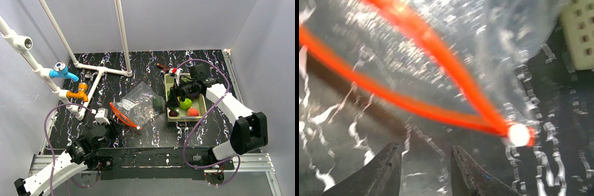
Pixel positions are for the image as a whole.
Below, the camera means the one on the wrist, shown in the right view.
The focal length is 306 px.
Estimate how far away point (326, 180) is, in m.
0.207
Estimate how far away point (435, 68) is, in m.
0.264
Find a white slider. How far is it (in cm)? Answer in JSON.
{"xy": [518, 134], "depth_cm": 21.0}
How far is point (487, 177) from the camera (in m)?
0.104
